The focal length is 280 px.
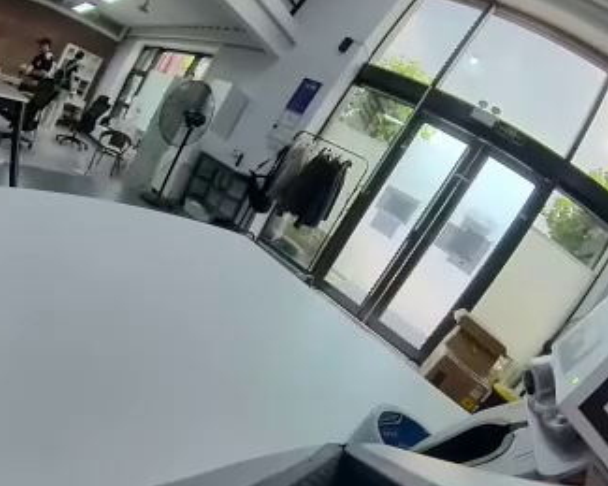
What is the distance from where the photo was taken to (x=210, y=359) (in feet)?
0.824

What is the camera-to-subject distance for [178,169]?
11.484 feet

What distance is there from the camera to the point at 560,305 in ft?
7.046

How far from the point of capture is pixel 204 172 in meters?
3.729

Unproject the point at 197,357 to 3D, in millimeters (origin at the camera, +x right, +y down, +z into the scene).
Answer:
(-102, 103, 244)

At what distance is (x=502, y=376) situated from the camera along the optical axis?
7.526ft

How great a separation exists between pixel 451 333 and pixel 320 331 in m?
2.413

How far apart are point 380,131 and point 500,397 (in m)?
3.069

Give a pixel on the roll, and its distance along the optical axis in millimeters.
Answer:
(399, 427), 218 millimeters

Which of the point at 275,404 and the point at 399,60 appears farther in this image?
the point at 399,60

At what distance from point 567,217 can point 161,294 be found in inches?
136.41

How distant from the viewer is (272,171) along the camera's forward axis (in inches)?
131.99

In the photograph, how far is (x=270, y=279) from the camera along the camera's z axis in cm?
52.5

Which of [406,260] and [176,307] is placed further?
[406,260]

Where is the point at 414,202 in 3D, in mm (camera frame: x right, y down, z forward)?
(1195, -474, 3007)

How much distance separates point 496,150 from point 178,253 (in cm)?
329.3

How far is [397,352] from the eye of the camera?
2812 mm

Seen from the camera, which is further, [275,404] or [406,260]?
[406,260]
